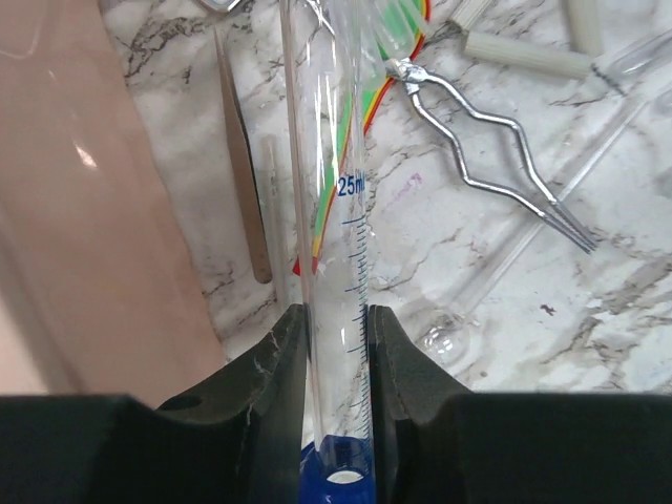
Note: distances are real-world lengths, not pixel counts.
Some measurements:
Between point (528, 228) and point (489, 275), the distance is 3.2 cm.
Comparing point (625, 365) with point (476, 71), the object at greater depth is point (625, 365).
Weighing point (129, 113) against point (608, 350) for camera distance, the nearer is point (129, 113).
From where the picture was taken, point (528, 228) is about 23.1 cm away.
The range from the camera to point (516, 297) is 24.5 cm.
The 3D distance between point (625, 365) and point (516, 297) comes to 8.5 cm.
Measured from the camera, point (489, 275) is 24.1 cm away.
